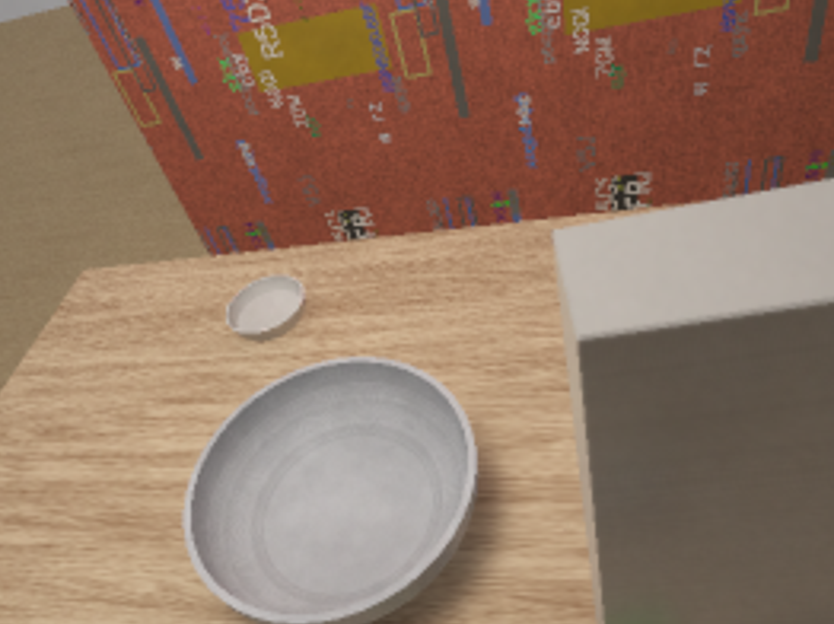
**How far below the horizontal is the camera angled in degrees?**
42 deg

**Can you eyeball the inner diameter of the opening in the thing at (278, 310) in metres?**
0.067 meters

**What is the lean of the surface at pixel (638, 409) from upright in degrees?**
0 deg

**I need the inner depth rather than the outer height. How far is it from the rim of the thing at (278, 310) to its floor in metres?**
0.013 meters

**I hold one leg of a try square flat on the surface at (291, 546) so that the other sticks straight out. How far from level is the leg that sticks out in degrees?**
90 deg

